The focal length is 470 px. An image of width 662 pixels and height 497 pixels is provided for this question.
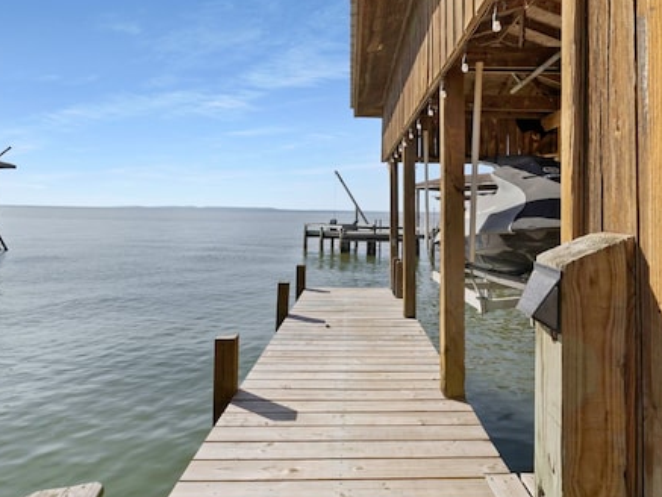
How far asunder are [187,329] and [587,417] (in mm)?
12245

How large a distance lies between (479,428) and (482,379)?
4106mm

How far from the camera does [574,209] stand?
4.76 ft

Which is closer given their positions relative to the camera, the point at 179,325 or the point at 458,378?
the point at 458,378

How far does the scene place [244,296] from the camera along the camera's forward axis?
58.7ft

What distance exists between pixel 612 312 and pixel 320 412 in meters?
3.41

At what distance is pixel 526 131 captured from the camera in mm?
6425

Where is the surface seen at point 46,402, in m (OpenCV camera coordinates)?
(-4.40, 2.38, 7.82)

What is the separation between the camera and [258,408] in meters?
4.29

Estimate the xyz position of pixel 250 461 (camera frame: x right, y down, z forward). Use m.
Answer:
(-0.54, 1.45, 3.34)

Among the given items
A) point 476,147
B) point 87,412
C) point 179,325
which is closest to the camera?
point 476,147

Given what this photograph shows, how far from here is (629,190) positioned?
119 cm

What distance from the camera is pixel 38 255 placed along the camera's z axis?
34626 mm

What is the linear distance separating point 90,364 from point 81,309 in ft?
21.3

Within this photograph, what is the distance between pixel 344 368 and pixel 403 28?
4640mm

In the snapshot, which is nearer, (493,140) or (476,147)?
(476,147)

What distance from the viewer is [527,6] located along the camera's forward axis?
3.38 metres

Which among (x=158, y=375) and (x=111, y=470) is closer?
(x=111, y=470)

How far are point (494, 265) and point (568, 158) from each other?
2961mm

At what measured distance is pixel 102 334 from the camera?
12.3 metres

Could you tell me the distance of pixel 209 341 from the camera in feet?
36.8

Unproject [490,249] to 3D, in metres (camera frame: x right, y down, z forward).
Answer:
(1.46, 0.01, 4.21)

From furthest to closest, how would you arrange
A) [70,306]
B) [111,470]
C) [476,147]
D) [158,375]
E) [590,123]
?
[70,306] > [158,375] > [111,470] > [476,147] > [590,123]
